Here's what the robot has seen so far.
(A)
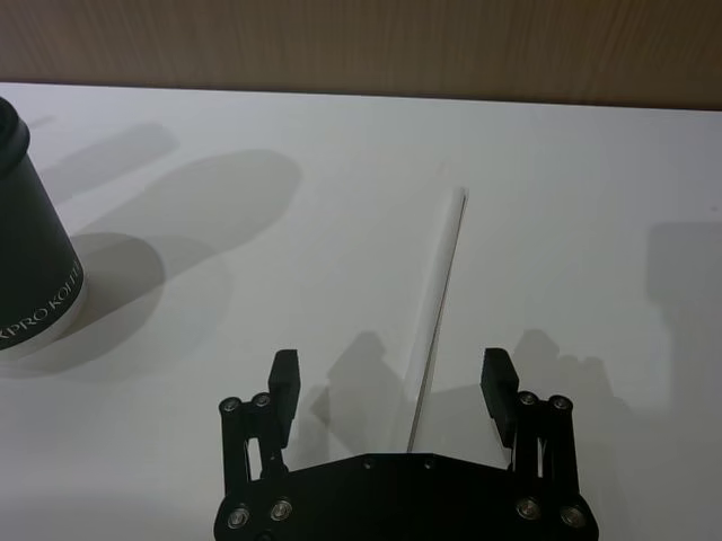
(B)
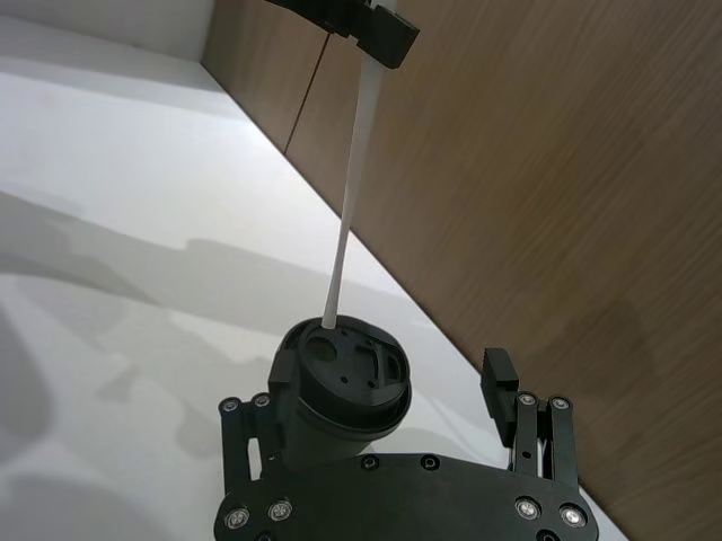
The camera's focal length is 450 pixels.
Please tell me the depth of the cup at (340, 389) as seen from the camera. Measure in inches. 10 inches
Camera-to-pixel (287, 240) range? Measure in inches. 21 inches
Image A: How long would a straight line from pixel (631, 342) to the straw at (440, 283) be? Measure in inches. 4 inches
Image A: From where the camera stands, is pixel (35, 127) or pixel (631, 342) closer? pixel (631, 342)
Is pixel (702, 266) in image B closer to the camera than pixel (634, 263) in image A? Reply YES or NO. NO
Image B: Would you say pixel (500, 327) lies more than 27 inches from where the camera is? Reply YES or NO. NO
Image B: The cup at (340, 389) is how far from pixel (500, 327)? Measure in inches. 11 inches
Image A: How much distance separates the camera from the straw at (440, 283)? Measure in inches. 9 inches
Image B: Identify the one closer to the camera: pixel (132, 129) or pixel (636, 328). pixel (636, 328)
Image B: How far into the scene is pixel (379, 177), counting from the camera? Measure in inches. 23 inches
